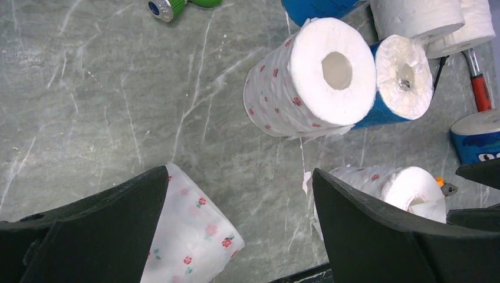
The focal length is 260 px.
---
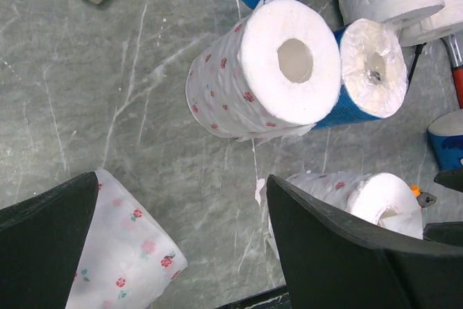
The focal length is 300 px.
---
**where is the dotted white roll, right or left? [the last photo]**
right

